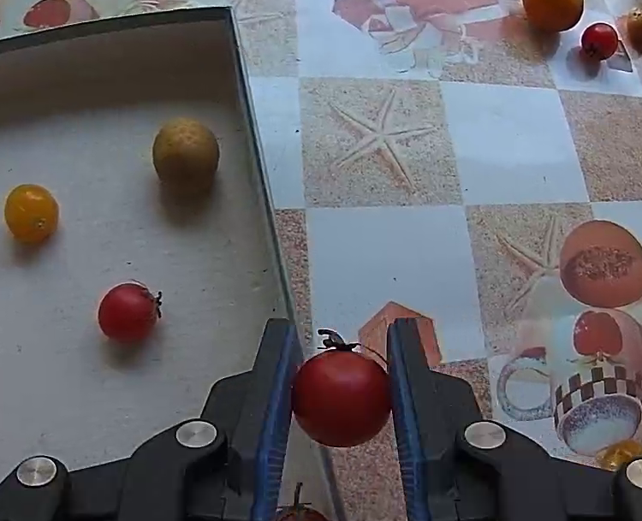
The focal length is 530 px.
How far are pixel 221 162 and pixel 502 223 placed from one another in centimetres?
11.9

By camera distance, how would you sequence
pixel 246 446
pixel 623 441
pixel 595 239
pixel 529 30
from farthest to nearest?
pixel 529 30, pixel 595 239, pixel 623 441, pixel 246 446

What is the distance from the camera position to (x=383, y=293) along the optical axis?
0.200 meters

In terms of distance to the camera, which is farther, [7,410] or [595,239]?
[595,239]

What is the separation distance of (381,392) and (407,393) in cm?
1.7

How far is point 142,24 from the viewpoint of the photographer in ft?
0.615

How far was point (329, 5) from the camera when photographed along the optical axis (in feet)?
0.782

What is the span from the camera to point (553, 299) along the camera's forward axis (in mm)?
206

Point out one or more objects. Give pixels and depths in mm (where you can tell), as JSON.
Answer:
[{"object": "brownish round fruit", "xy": [186, 150], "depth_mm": 179}, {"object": "white box", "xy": [250, 162]}, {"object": "red tomato", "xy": [342, 399], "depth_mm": 110}]

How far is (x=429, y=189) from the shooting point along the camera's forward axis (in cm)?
21.5

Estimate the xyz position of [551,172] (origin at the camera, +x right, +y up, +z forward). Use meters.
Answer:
(0.106, 0.039, 0.225)

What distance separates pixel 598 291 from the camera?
0.688 ft

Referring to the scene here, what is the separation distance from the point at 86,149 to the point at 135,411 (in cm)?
10.6

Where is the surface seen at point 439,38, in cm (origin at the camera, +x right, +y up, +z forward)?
(5.9, 10.9, 24.0)

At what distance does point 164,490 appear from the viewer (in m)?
0.070

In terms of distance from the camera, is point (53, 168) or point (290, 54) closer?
point (53, 168)

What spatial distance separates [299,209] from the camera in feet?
0.675

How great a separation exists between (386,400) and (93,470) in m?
0.063
